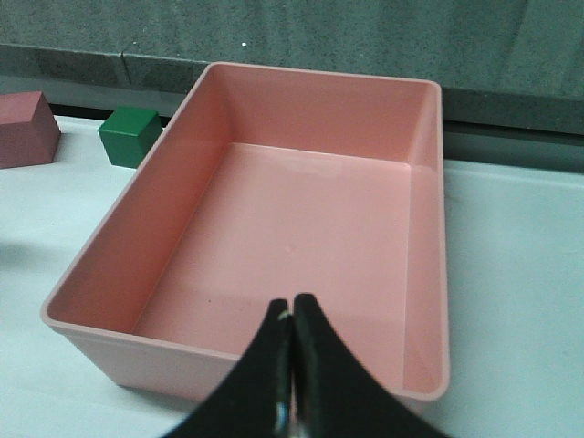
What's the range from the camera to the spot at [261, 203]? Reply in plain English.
It's about 0.47 m away.
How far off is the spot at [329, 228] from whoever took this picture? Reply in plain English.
I'd estimate 0.45 m.
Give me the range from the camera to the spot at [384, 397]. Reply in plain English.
Around 0.07 m.
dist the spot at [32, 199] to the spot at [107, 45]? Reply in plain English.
That's roughly 0.19 m.
